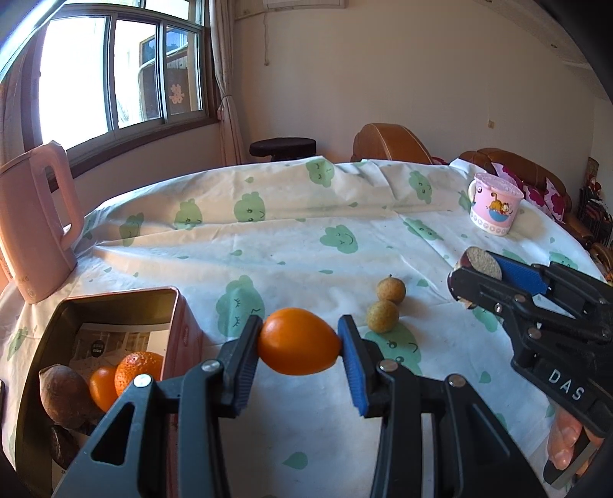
Question: If a robot told to pick up whichever of the small mug @ (x=494, y=197) or the orange fruit @ (x=297, y=343) is on the right grabbed the wrong one, which did it grab?
Answer: The orange fruit.

Question: With scissors working down from the picture's top, which of the small mug @ (x=494, y=197) or the orange fruit @ (x=297, y=343) do they reach first?
Answer: The small mug.

Question: If you swept your eyes up from the bottom edge of the picture, which of the orange fruit @ (x=297, y=343) or the small mug @ (x=494, y=197) would you come to first?
Answer: The orange fruit.

Question: Hit the small mug @ (x=494, y=197) sideways toward the nearest side edge of the frame. Which way is that, left or right?
Answer: Right.

